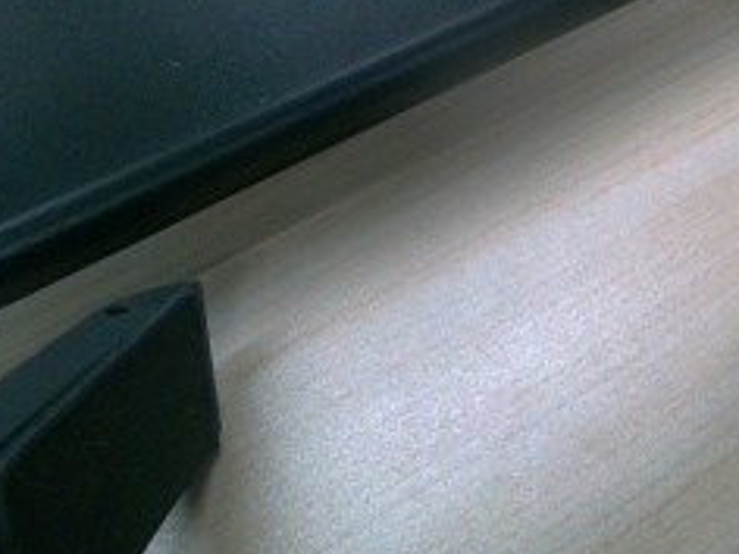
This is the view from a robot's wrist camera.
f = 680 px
In camera coordinates, the spot at column 305, row 452 has a depth of 0.119 m.
Taking depth into account, the spot at column 305, row 452 and the spot at column 656, row 405 are 0.061 m apart.
The z-distance from the camera to the spot at column 327, row 330 is 0.127 m.
The camera depth at the spot at column 208, row 408 is 0.095 m.
The range from the camera to the spot at column 336, row 101 is 0.108 m.
Comparing how far the spot at column 656, row 79 and the spot at column 189, row 173 are from the camera, the farther is the spot at column 656, row 79.
In the real scene, the spot at column 208, row 408 and the spot at column 336, row 101 are separated by 0.050 m, point to point.
A string stretched from the spot at column 189, row 173 to the spot at column 656, row 79 would measure 0.097 m.
